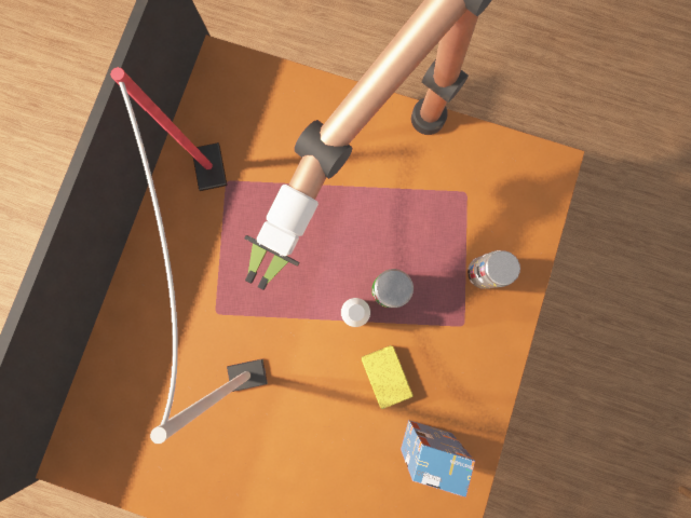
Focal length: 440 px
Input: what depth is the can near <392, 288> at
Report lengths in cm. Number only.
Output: 82.9
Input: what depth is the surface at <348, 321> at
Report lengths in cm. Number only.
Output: 81.8
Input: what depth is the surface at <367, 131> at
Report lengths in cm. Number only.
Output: 97.8
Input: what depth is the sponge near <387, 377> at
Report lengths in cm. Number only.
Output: 88.7
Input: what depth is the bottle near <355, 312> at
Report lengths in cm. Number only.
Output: 78.7
